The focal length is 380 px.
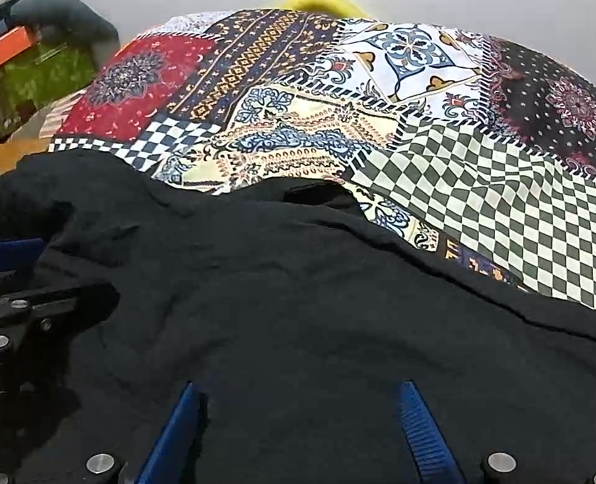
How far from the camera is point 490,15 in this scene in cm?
90.4

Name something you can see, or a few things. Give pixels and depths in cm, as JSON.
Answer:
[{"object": "quilt", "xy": [494, 194], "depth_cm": 29.9}, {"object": "cluttered box", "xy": [25, 77], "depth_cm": 104.5}]

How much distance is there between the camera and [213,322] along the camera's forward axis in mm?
130

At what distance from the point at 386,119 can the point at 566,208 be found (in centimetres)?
20.0

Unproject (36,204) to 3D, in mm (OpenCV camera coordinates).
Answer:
(-129, -23, 157)

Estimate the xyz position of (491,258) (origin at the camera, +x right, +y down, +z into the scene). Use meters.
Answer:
(0.139, 0.009, 0.248)

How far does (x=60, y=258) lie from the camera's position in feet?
0.50

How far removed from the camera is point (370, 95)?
15.29 inches

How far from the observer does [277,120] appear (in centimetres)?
37.3

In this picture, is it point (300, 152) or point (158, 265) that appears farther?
point (300, 152)

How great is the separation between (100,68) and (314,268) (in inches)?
68.69

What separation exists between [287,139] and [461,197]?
155 millimetres

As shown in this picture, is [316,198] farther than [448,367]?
Yes

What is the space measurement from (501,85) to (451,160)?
0.16 meters

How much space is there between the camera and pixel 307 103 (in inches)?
15.36

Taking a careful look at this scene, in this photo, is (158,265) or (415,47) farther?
(415,47)

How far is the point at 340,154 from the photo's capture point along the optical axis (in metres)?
0.27

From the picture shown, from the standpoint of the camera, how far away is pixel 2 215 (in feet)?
0.54
